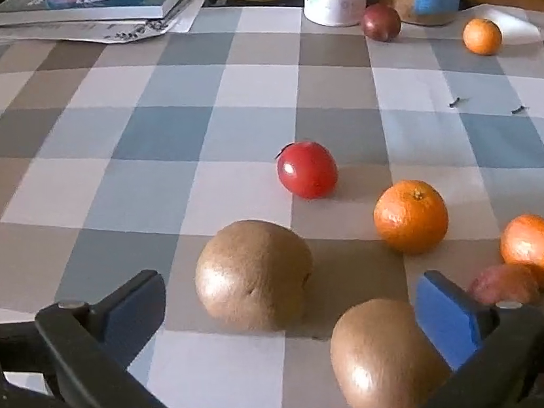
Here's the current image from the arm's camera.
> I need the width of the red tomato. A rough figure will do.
4 cm
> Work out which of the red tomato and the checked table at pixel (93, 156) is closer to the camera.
the red tomato
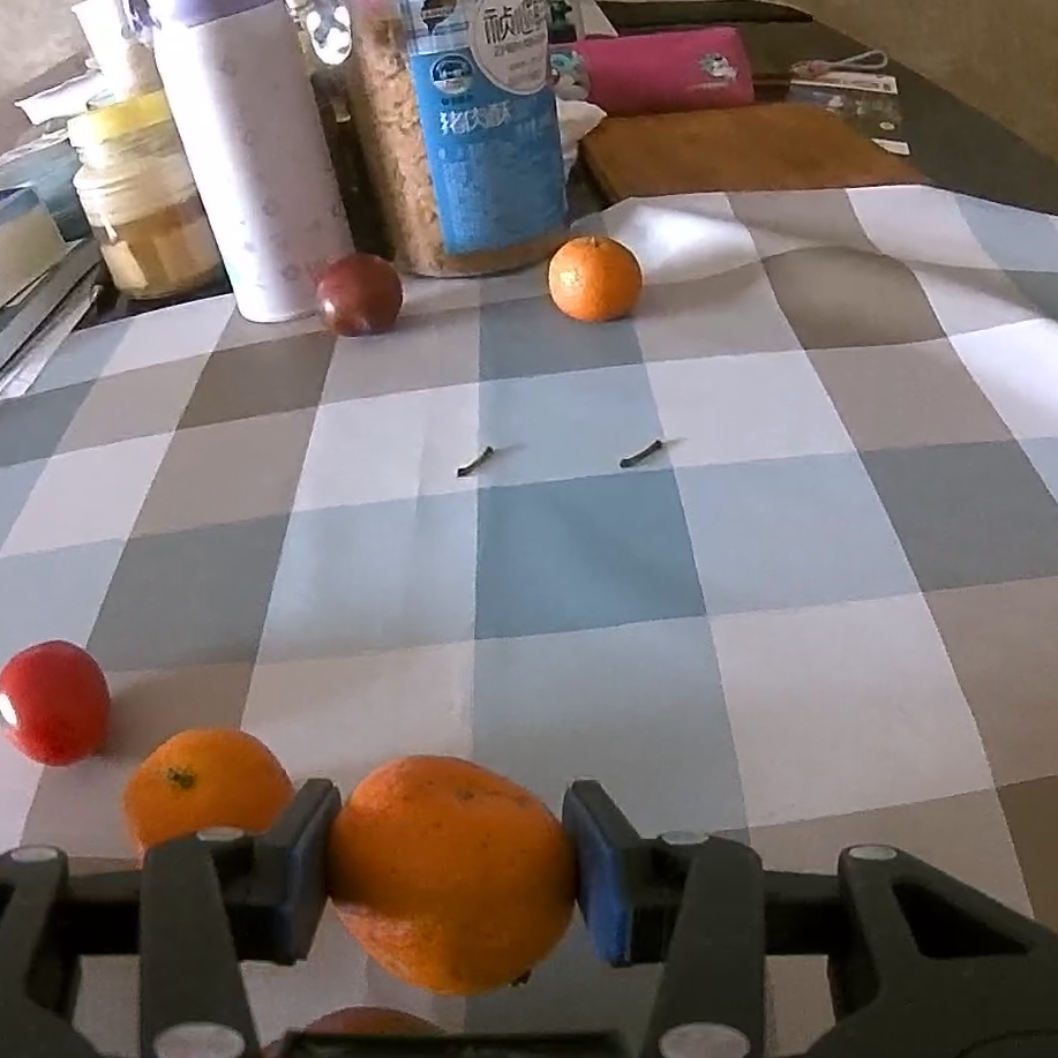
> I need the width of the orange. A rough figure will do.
4 cm
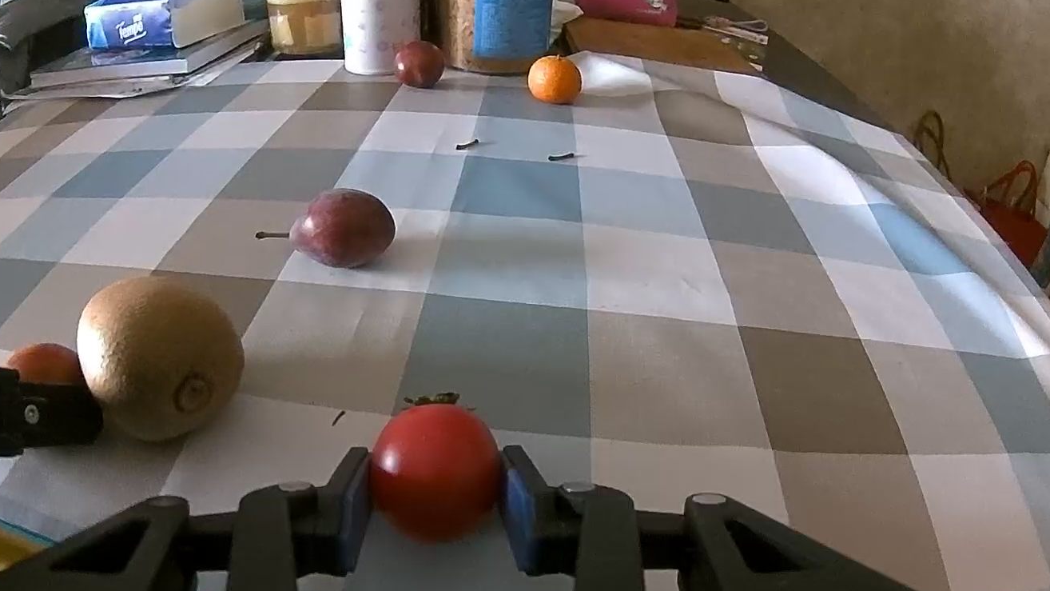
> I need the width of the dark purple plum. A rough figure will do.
4 cm
